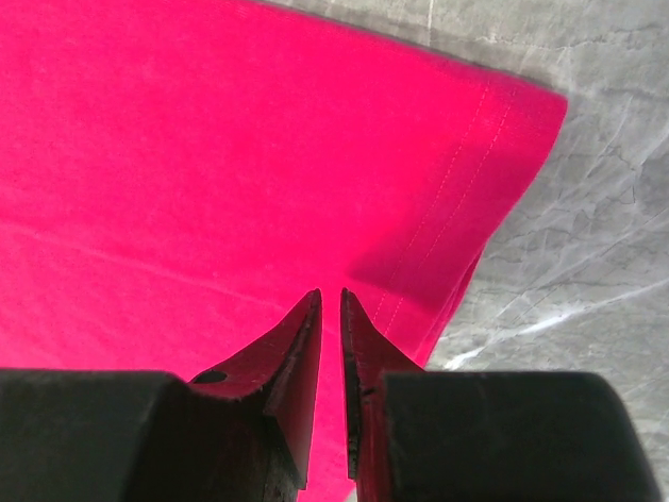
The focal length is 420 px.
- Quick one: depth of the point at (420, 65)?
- The camera is 11.3 cm from the point at (420, 65).
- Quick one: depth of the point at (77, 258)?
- The camera is 19.2 cm from the point at (77, 258).
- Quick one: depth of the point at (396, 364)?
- The camera is 8.4 cm from the point at (396, 364).
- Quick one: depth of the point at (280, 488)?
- The camera is 7.5 cm from the point at (280, 488).
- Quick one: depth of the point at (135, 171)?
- The camera is 15.5 cm from the point at (135, 171).
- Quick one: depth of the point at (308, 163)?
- The camera is 13.8 cm from the point at (308, 163).
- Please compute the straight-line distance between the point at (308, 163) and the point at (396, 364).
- It comes to 7.8 cm.
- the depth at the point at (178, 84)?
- It's 13.1 cm away.
